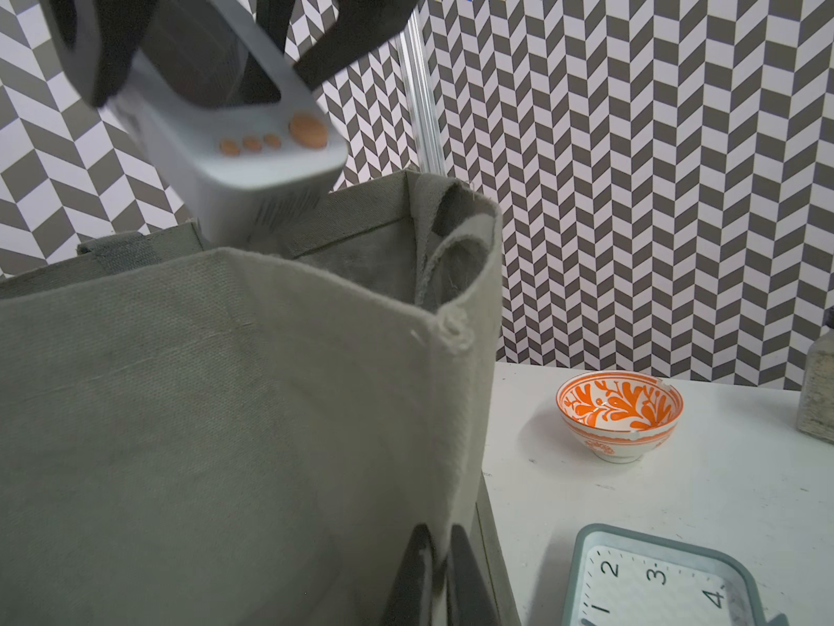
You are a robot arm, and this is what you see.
In this shot, the vertical image direction of the canvas bag at (183, 437) with respect to the white alarm clock at (641, 579) is up.
If the orange patterned bowl at (621, 409) were picked up and set down at the canvas bag at (183, 437), it would have traveled across the image to the left.
In this shot, the vertical image direction of the white alarm clock at (641, 579) with respect to the orange patterned bowl at (621, 409) is down.
To reach the canvas bag at (183, 437), the white alarm clock at (641, 579) would have to move horizontally in the image, toward the left.
